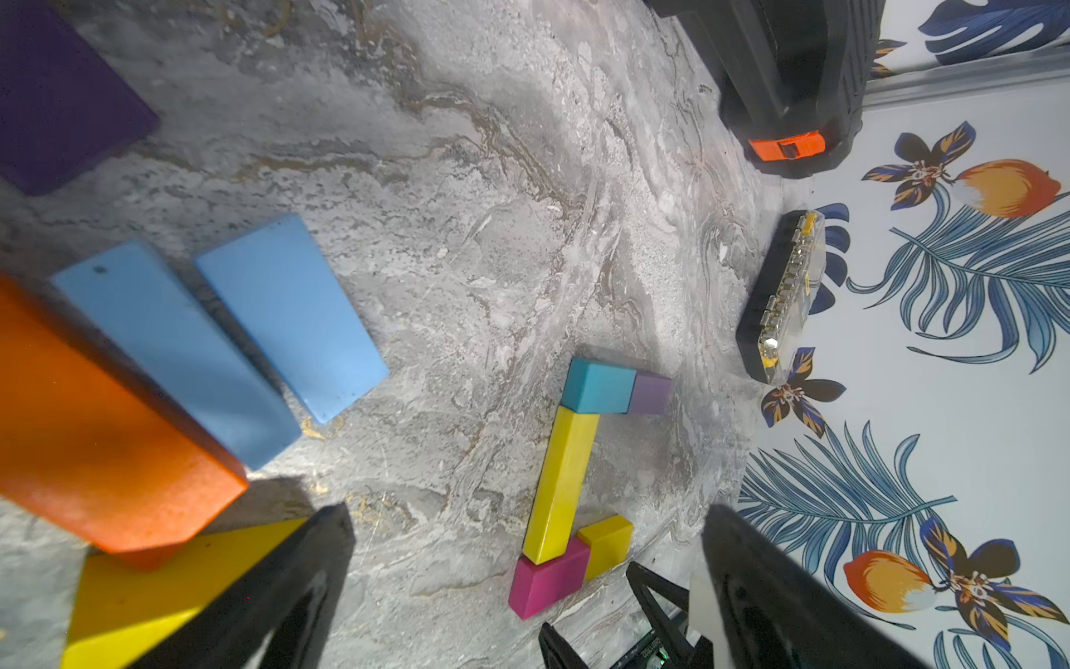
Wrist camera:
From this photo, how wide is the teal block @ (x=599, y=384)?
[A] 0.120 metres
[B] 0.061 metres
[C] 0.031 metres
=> C
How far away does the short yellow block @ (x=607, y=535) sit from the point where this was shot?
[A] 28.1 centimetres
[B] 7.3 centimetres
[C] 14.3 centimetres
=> A
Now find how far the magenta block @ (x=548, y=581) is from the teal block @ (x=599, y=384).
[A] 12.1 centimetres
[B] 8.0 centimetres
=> A
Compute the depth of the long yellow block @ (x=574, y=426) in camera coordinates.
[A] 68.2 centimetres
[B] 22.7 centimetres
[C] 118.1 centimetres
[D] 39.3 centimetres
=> B
